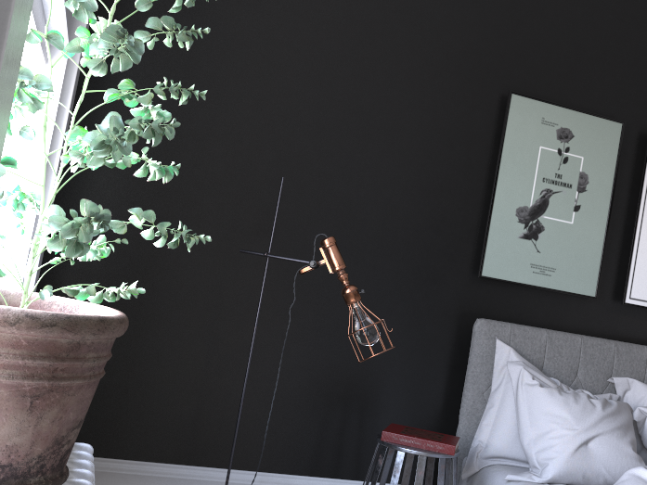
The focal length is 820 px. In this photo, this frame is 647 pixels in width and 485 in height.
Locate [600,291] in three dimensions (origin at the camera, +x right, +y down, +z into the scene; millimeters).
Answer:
(1655, 295, 4829)

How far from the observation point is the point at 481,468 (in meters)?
4.17

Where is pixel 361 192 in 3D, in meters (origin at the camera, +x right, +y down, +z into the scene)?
(0.21, -0.27, 4.42)

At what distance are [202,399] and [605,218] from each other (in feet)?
8.28

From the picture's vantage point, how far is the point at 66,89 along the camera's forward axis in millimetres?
2514

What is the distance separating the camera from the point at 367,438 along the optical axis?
4.44m

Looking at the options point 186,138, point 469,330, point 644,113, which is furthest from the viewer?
point 644,113

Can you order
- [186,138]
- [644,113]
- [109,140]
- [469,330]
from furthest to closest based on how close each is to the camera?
[644,113]
[469,330]
[186,138]
[109,140]

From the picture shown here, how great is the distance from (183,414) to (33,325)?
3047mm

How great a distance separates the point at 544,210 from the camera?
4.67 meters

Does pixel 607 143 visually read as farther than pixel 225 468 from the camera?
Yes

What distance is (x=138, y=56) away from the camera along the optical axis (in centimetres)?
126

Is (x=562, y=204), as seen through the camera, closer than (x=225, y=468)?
No

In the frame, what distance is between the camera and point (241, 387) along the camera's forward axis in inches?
168

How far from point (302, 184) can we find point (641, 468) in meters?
2.14

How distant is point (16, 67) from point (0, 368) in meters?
0.46

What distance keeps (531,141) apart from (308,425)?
2.01 metres

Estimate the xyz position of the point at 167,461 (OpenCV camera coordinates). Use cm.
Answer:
(-77, 109, 416)

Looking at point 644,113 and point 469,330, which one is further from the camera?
point 644,113

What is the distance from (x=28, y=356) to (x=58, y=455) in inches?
7.8

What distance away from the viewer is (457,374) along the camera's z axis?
4.58 m

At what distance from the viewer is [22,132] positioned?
138 cm

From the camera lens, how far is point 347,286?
3.61m
